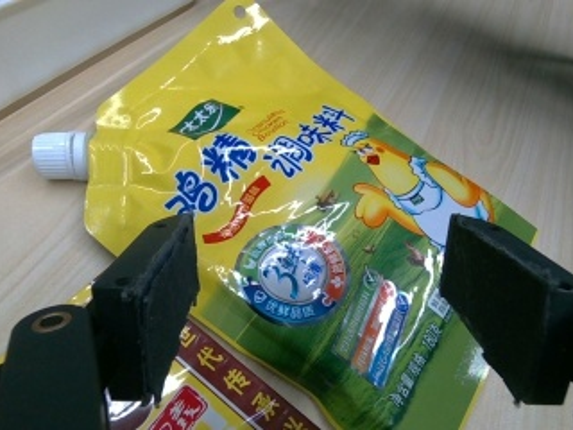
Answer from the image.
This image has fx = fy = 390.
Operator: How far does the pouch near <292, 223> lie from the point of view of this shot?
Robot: 159 mm.
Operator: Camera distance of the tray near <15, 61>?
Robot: 173 mm.
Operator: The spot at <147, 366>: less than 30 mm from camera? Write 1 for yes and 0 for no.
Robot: 0
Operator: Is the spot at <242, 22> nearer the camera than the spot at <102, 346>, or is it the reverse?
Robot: The spot at <102, 346>.
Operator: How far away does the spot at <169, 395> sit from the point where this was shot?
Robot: 112 mm.
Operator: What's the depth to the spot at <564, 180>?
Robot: 233 mm.
